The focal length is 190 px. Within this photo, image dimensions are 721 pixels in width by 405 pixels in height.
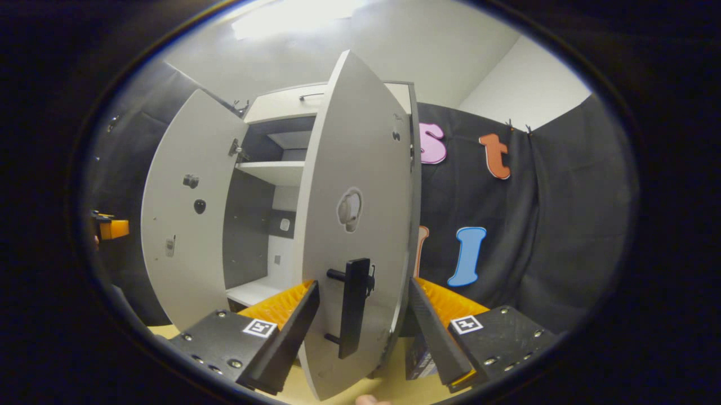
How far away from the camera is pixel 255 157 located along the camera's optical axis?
0.575 metres

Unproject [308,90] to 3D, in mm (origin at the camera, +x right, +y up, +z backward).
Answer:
(-174, 443, -469)

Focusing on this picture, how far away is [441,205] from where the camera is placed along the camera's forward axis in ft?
2.386

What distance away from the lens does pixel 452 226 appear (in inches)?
28.00

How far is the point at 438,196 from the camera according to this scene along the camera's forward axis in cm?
73.2

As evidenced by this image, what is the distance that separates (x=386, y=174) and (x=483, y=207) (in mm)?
643

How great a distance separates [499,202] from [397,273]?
67.7 centimetres

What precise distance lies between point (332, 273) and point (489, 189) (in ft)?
2.700

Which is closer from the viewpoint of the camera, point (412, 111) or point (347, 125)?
point (347, 125)

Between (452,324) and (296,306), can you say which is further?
(296,306)

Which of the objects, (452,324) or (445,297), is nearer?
(452,324)

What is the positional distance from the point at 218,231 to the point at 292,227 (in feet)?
1.155

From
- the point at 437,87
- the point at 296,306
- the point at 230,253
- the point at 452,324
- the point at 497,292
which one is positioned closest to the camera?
the point at 452,324

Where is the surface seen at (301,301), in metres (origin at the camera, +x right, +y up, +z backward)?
(-0.043, -0.079, -0.109)

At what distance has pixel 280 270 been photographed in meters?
0.733

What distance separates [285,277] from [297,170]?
563 mm

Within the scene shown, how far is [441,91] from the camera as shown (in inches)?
57.30

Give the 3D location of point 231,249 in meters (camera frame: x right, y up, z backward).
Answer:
(-0.465, -0.177, -0.507)

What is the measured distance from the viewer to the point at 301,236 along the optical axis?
15.6cm

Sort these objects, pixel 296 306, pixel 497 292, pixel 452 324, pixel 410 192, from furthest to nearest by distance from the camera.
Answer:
pixel 497 292
pixel 410 192
pixel 296 306
pixel 452 324

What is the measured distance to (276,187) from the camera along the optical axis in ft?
2.533

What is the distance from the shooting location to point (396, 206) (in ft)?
1.112

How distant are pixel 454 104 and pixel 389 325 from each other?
2398mm
